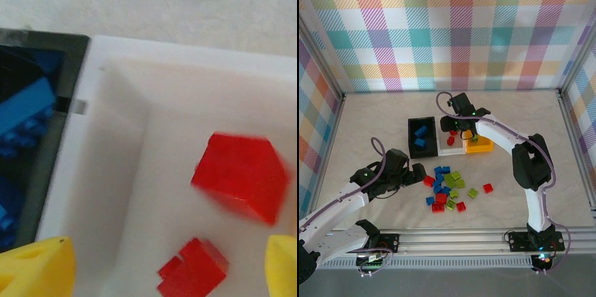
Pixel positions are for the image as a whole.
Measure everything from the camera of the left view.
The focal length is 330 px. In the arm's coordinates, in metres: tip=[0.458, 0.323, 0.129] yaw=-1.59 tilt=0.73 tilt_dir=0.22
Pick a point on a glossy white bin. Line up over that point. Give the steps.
Glossy white bin: at (234, 64)
Spot straight below the gripper: (206, 231)
Gap right in the image ≈ 0.023 m
Gap up in the image ≈ 0.072 m
Image right, in the arm's axes = (cos(yaw), sin(yaw)) = (cos(-1.59), sin(-1.59)) = (-0.019, -1.000)
Image up, in the arm's axes = (-sin(yaw), cos(yaw)) = (1.000, -0.019)
Move = gap right · image right + gap up · image up = 0.023 · (-0.019, -1.000) + 0.072 · (1.000, -0.019) = (0.072, -0.024) m
Goal = tip + move = (0.458, 0.323) + (0.072, -0.024) = (0.530, 0.299) m
Distance to move = √(0.072² + (-0.024)²) = 0.076 m
Lined up before moving (within 0.02 m)? 0.076 ≥ 0.02, so no
